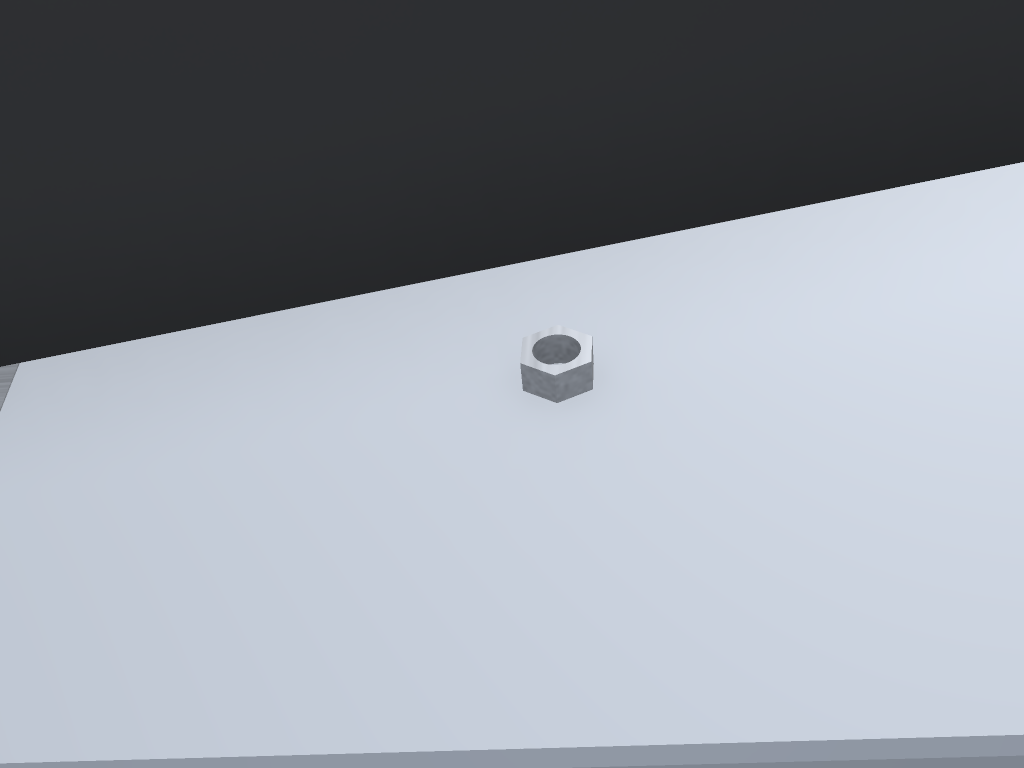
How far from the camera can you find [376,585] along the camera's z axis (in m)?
0.231

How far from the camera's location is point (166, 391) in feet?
0.897

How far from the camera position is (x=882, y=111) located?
0.294 m

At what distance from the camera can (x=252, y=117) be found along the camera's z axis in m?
0.263

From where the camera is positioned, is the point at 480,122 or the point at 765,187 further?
the point at 765,187

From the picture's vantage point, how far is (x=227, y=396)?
27.1cm

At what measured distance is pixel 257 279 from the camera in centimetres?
28.4

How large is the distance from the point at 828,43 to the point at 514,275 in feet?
0.250

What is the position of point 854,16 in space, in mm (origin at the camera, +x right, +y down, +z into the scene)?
(66, -71, 278)

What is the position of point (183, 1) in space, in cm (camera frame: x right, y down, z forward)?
(-5.6, -6.5, 24.7)

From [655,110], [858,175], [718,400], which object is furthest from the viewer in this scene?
[858,175]

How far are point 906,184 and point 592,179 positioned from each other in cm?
7.0

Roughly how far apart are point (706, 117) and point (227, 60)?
94mm

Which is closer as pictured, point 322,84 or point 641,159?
point 322,84

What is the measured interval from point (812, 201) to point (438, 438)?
0.333 feet

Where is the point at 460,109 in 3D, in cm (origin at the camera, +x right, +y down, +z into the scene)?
(-1.0, -5.2, 27.1)

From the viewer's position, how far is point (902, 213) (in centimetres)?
29.9

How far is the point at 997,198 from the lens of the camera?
301mm

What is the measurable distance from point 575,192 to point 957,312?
0.253 ft

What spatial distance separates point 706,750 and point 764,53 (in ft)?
0.459

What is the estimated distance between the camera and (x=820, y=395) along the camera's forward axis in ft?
0.845

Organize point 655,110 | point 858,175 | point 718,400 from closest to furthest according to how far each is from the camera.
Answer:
point 718,400 → point 655,110 → point 858,175
